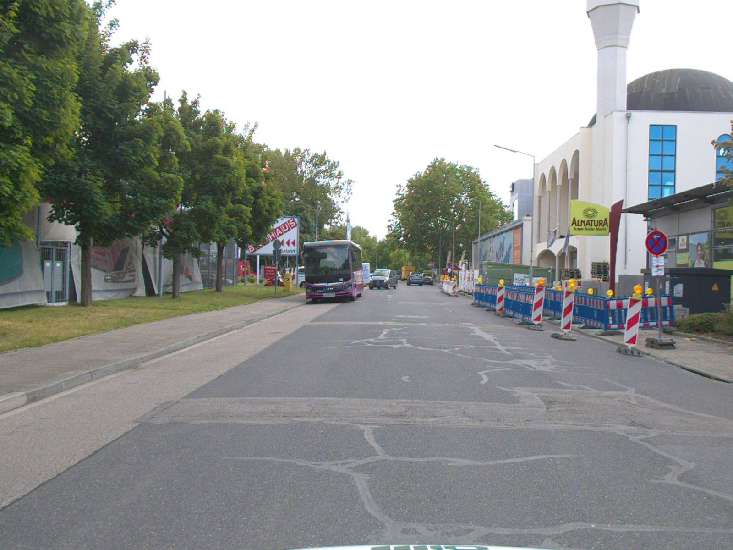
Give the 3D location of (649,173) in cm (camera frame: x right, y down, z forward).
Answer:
(1801, -619, 4653)

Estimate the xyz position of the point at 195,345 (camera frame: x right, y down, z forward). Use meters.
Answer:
(-3.83, 1.51, 16.71)

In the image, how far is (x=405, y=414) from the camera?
26.7 ft

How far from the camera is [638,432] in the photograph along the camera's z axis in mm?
7481

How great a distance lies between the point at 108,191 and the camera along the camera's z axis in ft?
78.3

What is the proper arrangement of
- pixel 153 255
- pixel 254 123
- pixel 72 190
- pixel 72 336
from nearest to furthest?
pixel 72 336
pixel 72 190
pixel 153 255
pixel 254 123

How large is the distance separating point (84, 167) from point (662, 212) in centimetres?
2718

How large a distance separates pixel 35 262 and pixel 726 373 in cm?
2009

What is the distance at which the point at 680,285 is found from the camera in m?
25.6

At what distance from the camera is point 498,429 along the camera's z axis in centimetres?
745

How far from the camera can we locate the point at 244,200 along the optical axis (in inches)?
1542

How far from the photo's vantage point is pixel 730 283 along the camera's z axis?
28885 millimetres

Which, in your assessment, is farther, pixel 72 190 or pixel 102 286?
pixel 102 286

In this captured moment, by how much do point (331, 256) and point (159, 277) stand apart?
920 cm

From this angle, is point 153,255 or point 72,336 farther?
point 153,255

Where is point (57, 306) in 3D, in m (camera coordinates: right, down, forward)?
(-9.74, 0.96, 23.64)

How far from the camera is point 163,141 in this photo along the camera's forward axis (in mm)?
24410

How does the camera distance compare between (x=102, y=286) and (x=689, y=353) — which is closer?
(x=689, y=353)

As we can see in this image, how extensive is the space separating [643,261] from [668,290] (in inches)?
889

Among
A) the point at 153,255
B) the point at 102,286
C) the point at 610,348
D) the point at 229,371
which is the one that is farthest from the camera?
the point at 153,255

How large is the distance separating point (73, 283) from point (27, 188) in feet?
50.0

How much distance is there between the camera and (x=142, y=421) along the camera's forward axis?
792 cm

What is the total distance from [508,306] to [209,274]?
992 inches
